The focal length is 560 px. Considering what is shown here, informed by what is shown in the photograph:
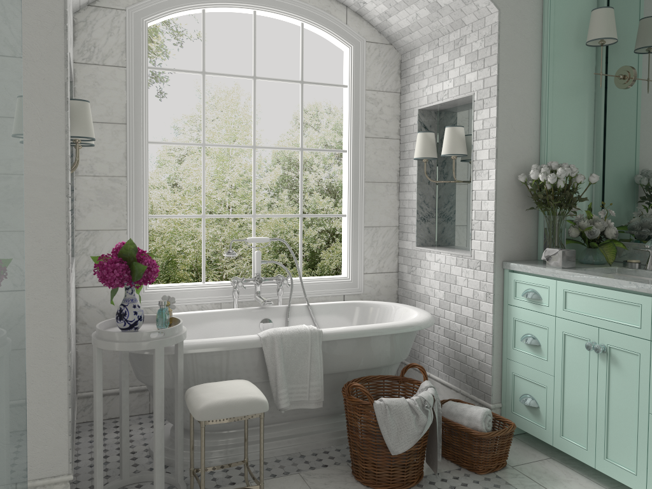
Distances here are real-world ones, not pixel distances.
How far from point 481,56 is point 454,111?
0.64 metres

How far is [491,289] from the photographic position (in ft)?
12.0

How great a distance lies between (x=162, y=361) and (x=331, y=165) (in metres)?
7.58

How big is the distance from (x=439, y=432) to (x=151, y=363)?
5.48ft

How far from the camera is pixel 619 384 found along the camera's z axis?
2879mm

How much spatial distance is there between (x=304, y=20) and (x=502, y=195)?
202 cm

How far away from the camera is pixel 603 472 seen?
9.72 ft

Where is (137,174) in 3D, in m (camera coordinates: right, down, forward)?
(-1.31, -0.32, 3.91)

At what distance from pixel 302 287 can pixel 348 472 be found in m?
1.39

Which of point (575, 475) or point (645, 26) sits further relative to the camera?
point (645, 26)

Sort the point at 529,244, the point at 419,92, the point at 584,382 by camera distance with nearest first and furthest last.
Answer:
1. the point at 584,382
2. the point at 529,244
3. the point at 419,92

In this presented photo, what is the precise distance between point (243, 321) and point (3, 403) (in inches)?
112

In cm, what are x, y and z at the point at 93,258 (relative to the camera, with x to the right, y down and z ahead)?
(-115, 18, 279)

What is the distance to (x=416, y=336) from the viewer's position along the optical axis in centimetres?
450

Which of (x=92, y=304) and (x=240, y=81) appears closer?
(x=92, y=304)

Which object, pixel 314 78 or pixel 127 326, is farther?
pixel 314 78

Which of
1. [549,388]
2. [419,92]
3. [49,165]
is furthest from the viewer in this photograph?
[419,92]

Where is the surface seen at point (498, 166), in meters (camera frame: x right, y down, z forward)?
(1.11, -0.35, 3.63)

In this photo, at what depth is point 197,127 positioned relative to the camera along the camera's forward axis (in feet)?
29.8

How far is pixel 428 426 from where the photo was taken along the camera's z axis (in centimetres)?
287

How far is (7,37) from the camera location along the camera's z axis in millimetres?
1227

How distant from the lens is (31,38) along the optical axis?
101 inches

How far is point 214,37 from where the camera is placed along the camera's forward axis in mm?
9142
